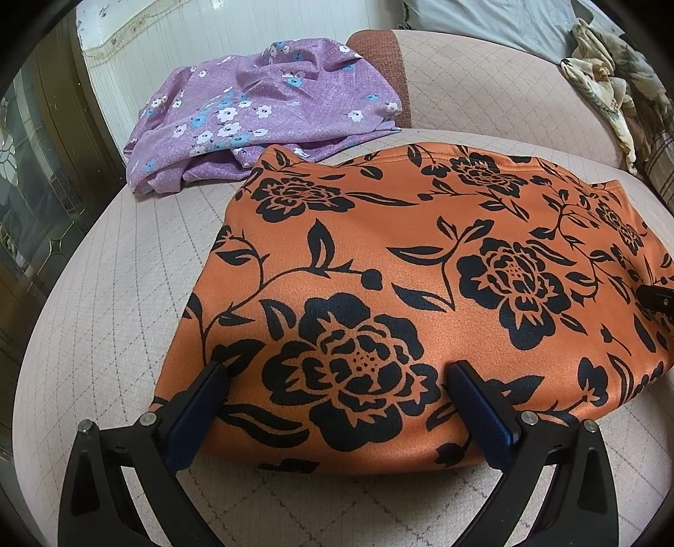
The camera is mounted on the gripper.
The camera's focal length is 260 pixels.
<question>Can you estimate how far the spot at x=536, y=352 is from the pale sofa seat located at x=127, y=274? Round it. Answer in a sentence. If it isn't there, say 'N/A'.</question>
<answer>My estimate is 34 cm.</answer>
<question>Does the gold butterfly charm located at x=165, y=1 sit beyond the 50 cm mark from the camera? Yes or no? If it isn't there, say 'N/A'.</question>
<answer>N/A</answer>
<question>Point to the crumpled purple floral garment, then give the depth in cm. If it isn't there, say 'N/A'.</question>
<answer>x=261, y=110, 27 cm</answer>
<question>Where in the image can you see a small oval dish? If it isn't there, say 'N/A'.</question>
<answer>N/A</answer>
